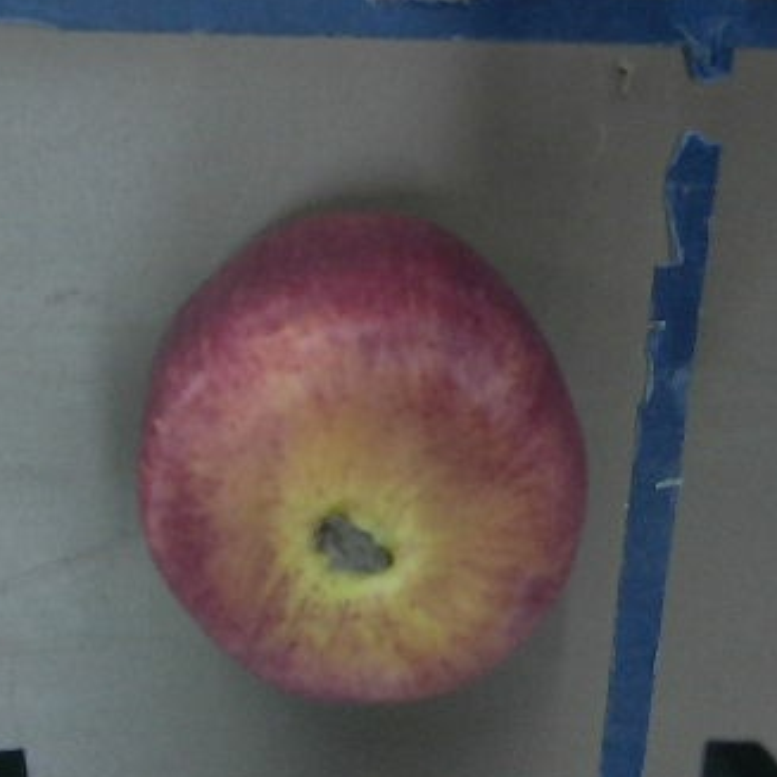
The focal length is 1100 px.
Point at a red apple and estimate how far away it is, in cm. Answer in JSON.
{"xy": [364, 483], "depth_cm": 16.2}
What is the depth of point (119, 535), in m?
0.23
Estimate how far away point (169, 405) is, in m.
0.17
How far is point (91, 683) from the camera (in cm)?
23.4
